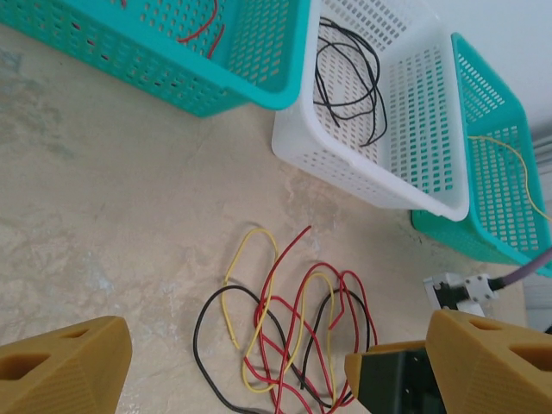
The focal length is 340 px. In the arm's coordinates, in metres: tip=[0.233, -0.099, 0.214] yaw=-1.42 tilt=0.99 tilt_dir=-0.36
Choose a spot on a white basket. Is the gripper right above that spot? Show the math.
White basket: at (412, 170)
Where the gripper would land: (109, 327)
Offset right in the picture ≈ 0.337 m
Offset up in the picture ≈ 0.205 m
Picture right, in the arm's axes = (cos(yaw), sin(yaw)) = (cos(-1.42), sin(-1.42)) = (0.150, -0.989)
Picture up, in the arm's axes = (-sin(yaw), cos(yaw)) = (0.989, 0.150)
Move = offset right × picture right + offset up × picture up = 0.337 × (0.150, -0.989) + 0.205 × (0.989, 0.150) = (0.253, -0.303) m
Goal = tip + move = (0.233, -0.099) + (0.253, -0.303) = (0.486, -0.402) m
Length of the move = √(0.253² + (-0.303)²) = 0.395 m
Lined up (within 0.02 m)? 0.395 ≥ 0.02, so no
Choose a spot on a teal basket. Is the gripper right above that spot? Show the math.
Teal basket: at (254, 66)
Where the gripper would land: (109, 327)
Offset right in the picture ≈ 0.074 m
Offset up in the picture ≈ 0.232 m
Picture right, in the arm's axes = (cos(yaw), sin(yaw)) = (cos(-1.42), sin(-1.42)) = (0.150, -0.989)
Picture up, in the arm's axes = (-sin(yaw), cos(yaw)) = (0.989, 0.150)
Move = offset right × picture right + offset up × picture up = 0.074 × (0.150, -0.989) + 0.232 × (0.989, 0.150) = (0.241, -0.038) m
Goal = tip + move = (0.233, -0.099) + (0.241, -0.038) = (0.474, -0.137) m
Length of the move = √(0.241² + (-0.038)²) = 0.244 m
Lined up (within 0.02 m)? 0.244 ≥ 0.02, so no
